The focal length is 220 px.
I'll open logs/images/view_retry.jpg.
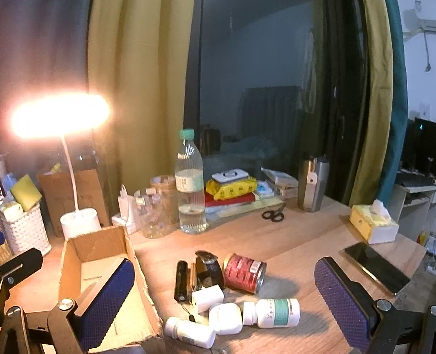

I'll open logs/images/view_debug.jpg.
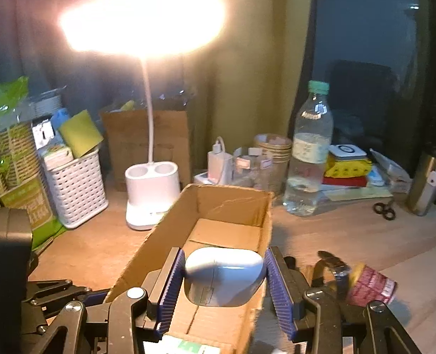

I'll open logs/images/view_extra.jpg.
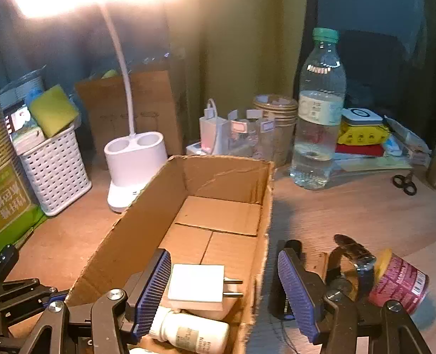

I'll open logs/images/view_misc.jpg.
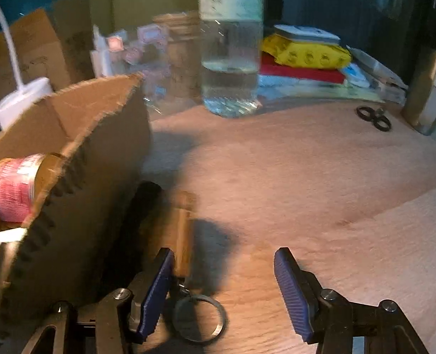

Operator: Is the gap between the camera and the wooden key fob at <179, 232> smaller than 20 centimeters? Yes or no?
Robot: Yes.
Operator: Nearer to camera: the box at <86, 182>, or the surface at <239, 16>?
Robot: The box at <86, 182>.
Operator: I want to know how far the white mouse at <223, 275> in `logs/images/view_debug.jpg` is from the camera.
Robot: 10.0 centimeters.
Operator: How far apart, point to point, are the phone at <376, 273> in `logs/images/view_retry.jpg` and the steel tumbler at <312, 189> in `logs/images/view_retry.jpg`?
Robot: 28.5 centimeters.
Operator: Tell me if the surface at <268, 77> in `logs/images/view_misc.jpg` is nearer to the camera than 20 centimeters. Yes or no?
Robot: No.
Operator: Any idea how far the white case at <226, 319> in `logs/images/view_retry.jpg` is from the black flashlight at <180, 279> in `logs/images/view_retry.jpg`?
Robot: 11.3 centimeters.
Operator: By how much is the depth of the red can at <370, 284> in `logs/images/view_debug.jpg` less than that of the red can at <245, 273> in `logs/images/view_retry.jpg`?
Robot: 12.4 centimeters.
